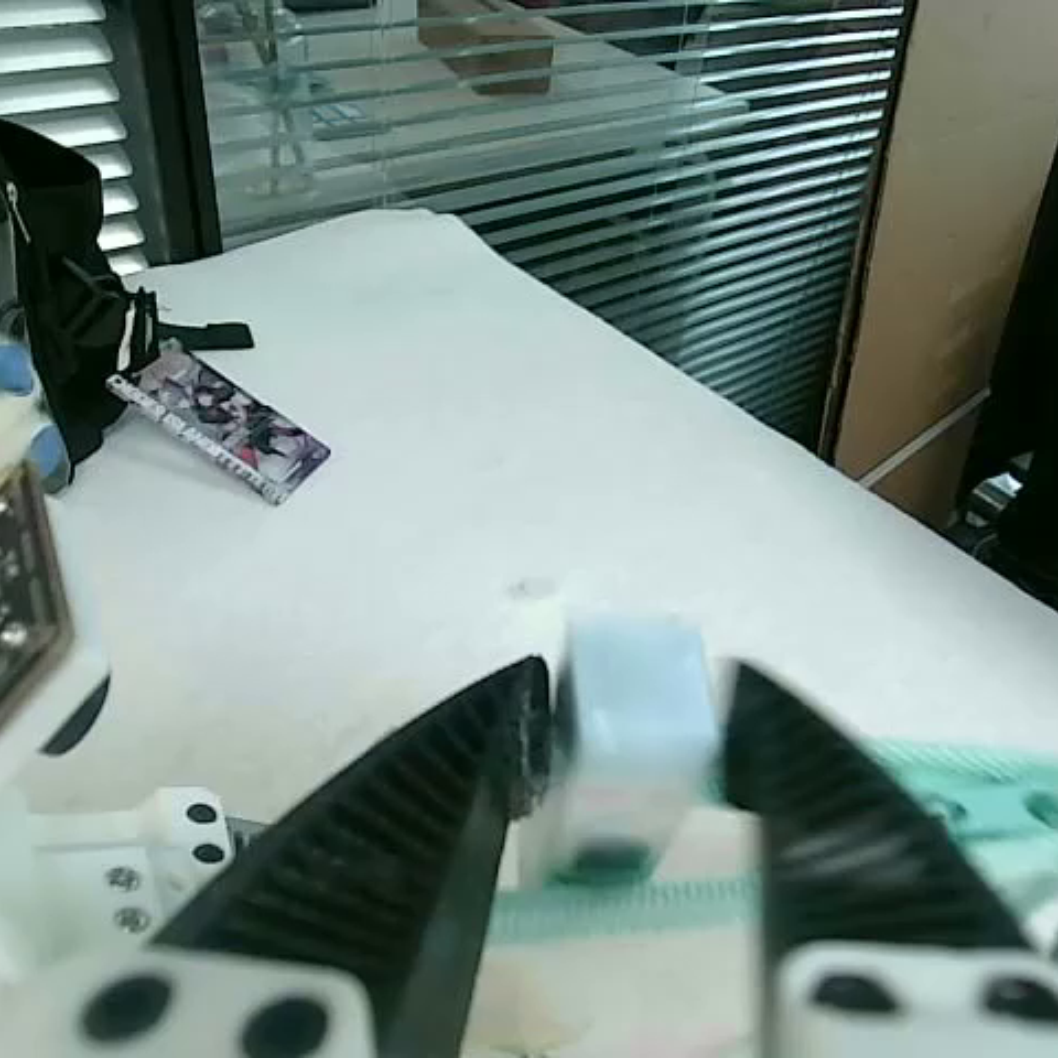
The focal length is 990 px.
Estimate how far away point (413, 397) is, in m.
0.56
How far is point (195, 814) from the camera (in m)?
0.19
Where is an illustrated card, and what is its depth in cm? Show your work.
Pixel: (223, 417)
Opposite edges: (146, 366), (305, 478)
Apparent size = √((305 - 146)² + (478 - 366)²) = 194 px
Real size ≈ 9.4 cm
Distance = focal length · real size / apparent size = 990 · 9.4 / 194 = 48.0 cm
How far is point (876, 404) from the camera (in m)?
1.15
